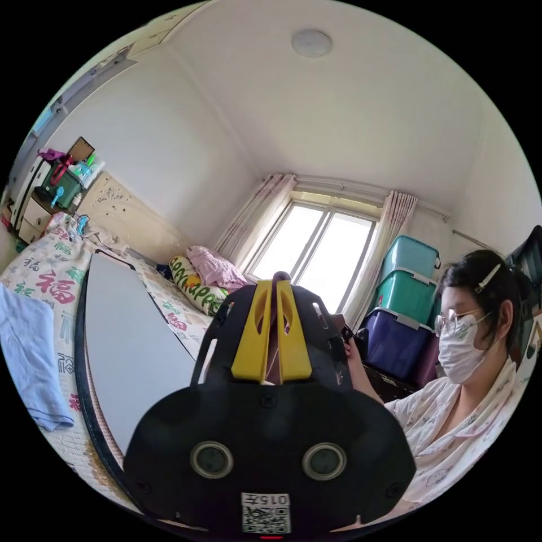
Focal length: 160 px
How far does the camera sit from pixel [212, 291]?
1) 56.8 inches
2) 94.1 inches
1)
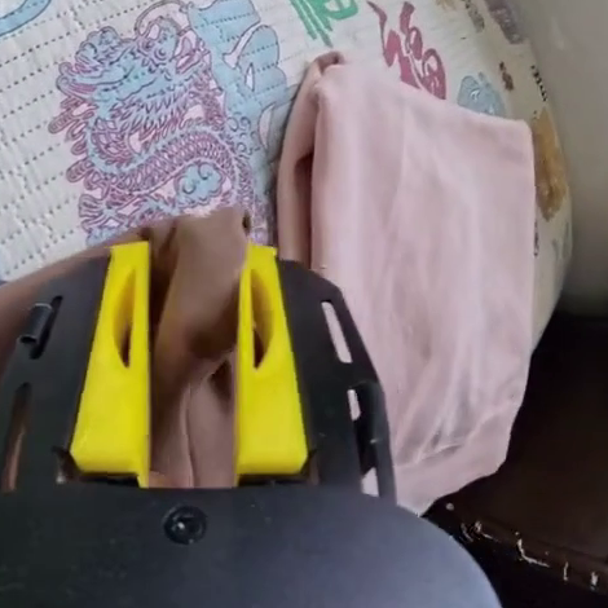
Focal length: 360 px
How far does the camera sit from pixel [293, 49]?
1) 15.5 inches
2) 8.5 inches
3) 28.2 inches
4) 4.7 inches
2)
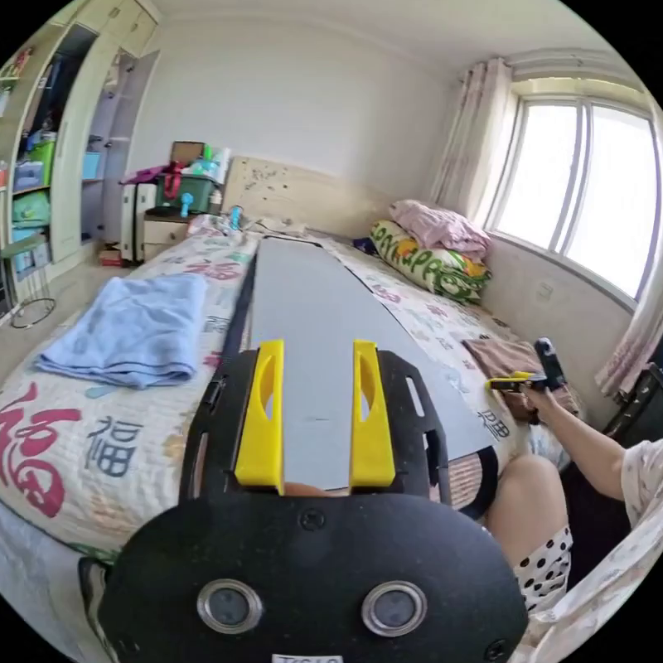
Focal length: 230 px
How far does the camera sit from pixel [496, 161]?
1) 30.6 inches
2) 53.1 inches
2)
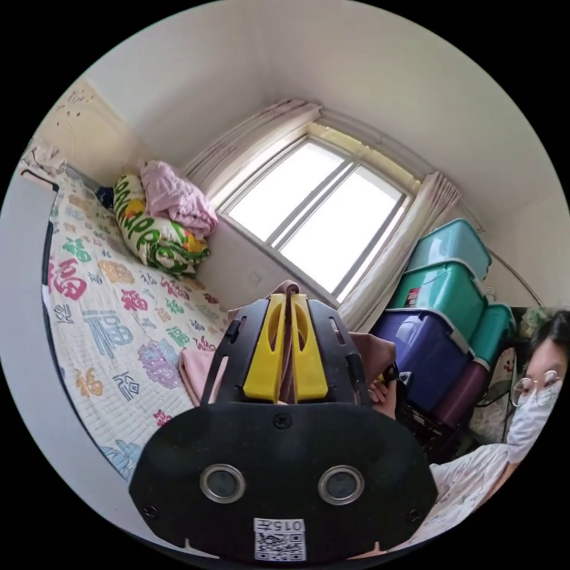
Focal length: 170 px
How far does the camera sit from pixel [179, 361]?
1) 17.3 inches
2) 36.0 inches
1)
